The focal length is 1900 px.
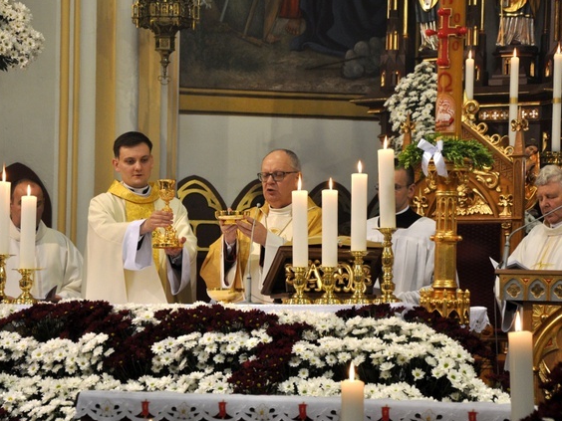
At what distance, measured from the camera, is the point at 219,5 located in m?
17.1

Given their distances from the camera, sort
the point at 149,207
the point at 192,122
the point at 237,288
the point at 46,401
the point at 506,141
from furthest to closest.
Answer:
the point at 192,122 → the point at 506,141 → the point at 149,207 → the point at 237,288 → the point at 46,401

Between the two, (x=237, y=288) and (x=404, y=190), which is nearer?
(x=237, y=288)

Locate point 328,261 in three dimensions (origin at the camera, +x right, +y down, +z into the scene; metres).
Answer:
(0.19, 0.21, 7.75)

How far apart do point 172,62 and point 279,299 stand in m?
7.84

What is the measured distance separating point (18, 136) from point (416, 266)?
16.7ft

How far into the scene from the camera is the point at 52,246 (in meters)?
13.2

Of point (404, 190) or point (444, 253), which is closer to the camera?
point (444, 253)

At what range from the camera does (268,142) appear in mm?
17212

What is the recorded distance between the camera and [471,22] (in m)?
15.5

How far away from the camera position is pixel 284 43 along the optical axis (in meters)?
17.3

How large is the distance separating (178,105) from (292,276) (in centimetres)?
861

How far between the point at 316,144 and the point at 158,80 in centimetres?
184

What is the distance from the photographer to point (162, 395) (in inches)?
194

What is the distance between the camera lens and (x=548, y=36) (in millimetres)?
15137

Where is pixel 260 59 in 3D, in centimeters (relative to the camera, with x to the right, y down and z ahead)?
(-19, -137, 1727)

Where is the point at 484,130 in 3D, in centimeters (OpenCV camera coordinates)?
(142, -56, 1330)

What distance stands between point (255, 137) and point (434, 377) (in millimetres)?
10608

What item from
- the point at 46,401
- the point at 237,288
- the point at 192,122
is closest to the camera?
the point at 46,401

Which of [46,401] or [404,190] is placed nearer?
[46,401]

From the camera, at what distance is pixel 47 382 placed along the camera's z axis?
703cm

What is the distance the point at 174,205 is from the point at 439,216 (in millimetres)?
3717

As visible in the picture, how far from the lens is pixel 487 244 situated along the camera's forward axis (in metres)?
12.9
